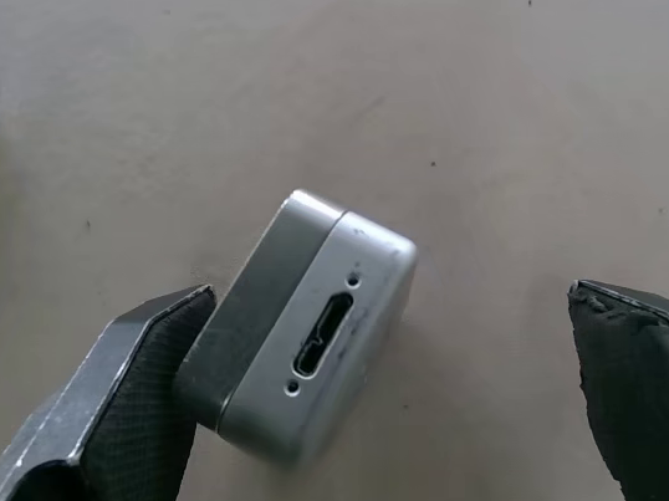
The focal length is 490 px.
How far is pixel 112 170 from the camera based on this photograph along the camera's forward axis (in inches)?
5.17

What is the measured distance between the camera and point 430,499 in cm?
9.0

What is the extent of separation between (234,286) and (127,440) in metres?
0.03

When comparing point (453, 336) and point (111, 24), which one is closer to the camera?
point (453, 336)

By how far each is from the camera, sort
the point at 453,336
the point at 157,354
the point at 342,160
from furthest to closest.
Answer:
the point at 342,160 > the point at 453,336 > the point at 157,354

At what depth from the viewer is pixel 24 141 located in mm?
134

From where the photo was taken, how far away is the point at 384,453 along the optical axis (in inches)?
3.71

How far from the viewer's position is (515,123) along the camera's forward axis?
0.13 metres

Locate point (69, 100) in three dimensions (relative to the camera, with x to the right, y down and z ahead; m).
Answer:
(-0.074, -0.042, 0.139)

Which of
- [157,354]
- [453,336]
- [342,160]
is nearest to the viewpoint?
[157,354]

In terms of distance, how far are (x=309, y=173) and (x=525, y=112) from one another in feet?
0.20

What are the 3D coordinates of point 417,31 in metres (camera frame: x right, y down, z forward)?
(0.024, -0.064, 0.145)

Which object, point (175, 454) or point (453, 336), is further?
point (453, 336)

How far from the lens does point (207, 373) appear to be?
0.246ft

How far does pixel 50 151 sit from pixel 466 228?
111 millimetres

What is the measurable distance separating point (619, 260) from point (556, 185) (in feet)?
0.08

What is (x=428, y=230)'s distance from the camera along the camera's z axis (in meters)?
0.12

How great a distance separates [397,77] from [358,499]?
4.25 inches

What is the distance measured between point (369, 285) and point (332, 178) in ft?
0.18

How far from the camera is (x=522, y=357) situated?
0.331 ft

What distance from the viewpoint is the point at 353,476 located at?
92mm

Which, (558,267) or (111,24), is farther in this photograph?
(111,24)

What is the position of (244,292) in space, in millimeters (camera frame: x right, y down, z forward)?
(-15, 7, 80)
